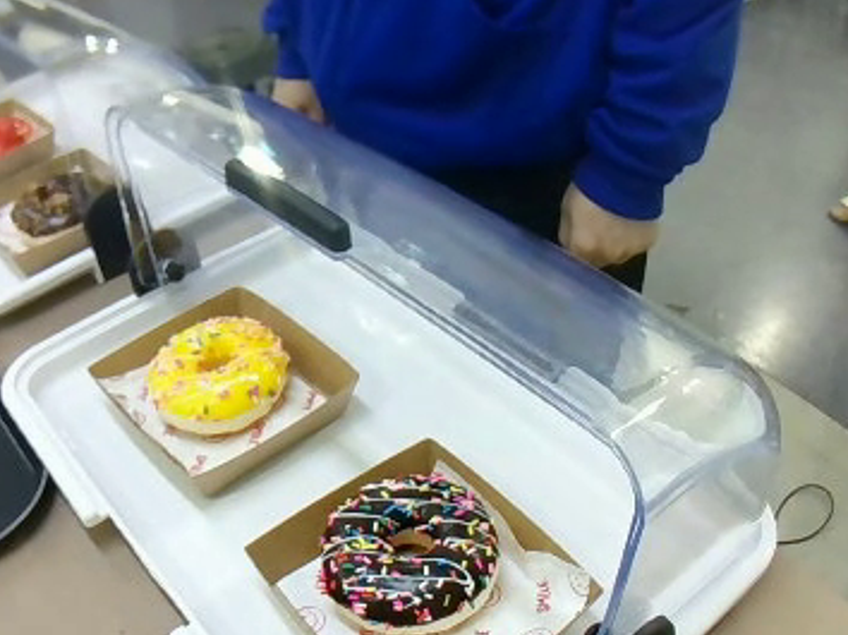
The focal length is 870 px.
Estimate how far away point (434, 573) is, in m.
0.432
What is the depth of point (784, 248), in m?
1.960
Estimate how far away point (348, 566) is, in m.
0.437
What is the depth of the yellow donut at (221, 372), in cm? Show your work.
Actual size ≈ 9.0 cm
Edge pixels: (156, 407), (280, 345)
Apparent size = √((280 − 156)² + (407 − 345)²) = 139 px
Depth = focal length × actual size ÷ apparent size = 870 × 9.0 ÷ 139 = 56.3 cm
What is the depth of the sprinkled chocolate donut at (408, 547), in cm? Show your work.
Actual size ≈ 8.9 cm
Edge pixels: (324, 552), (497, 552)
Apparent size = 497 − 324 = 173 px
Depth = focal length × actual size ÷ apparent size = 870 × 8.9 ÷ 173 = 44.8 cm
